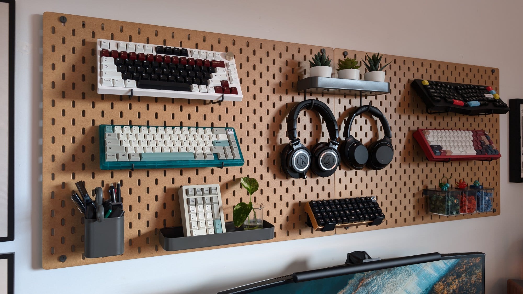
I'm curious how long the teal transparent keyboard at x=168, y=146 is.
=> About 31.2 centimeters
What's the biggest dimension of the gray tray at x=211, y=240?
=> About 25.9 centimeters
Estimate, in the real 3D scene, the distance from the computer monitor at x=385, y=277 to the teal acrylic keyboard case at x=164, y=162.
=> About 62.3 centimeters
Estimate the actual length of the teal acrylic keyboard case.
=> About 31.3 centimeters
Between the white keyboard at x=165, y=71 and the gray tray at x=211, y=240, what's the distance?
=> About 39.3 centimeters
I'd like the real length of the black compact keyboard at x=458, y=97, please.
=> About 30.4 centimeters
